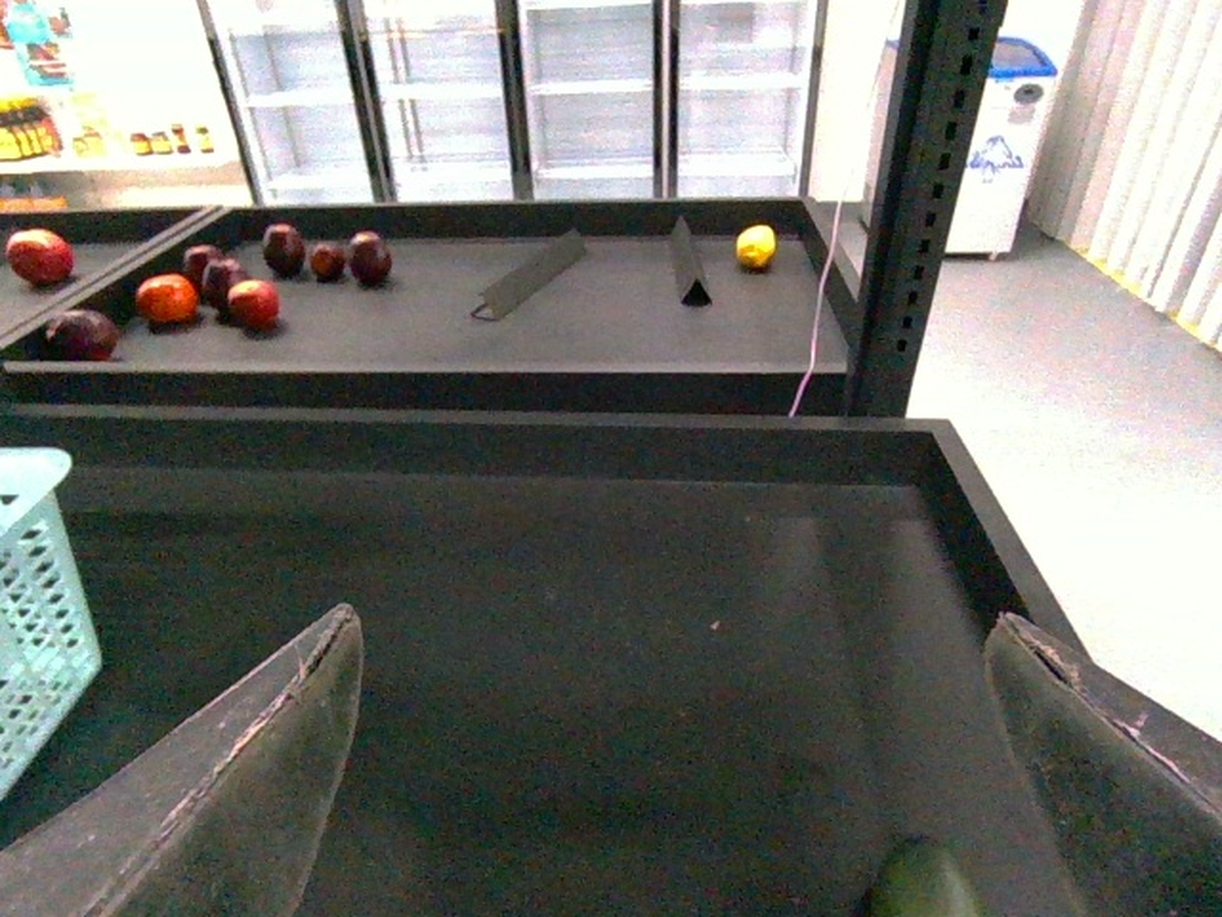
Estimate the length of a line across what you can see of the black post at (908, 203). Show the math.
Real size ≈ 6.7 cm
Edge pixels: (877, 196), (952, 214)
Size in pixels = √((952 − 877)² + (214 − 196)²) = 77 px
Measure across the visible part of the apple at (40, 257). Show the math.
Real size ≈ 10.0 cm
Edge pixels: (40, 230), (40, 285)
Size in pixels = 285 − 230 = 55 px
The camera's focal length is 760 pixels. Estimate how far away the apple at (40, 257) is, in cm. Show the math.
Distance from the camera = focal length × real size / size in pixels = 760 × 10.0 / 55 = 138.2 cm
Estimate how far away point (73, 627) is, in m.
0.58
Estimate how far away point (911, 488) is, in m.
0.80
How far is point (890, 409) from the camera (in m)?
0.80
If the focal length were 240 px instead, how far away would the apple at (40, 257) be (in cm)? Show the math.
Distance from the camera = focal length × real size / size in pixels = 240 × 10.0 / 55 = 43.6 cm
